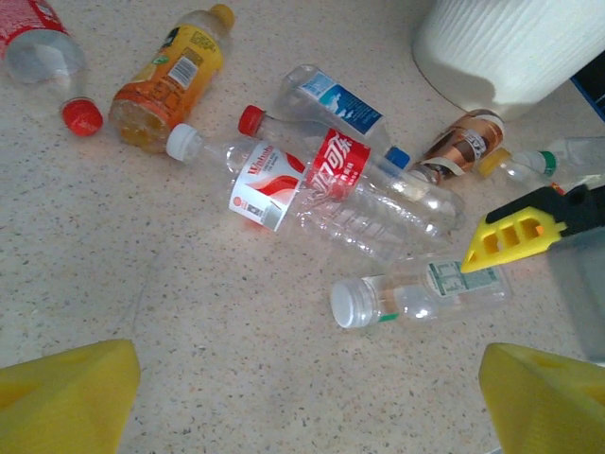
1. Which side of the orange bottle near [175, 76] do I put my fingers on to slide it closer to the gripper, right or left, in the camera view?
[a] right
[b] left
[b]
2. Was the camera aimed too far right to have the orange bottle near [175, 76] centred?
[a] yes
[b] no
[a]
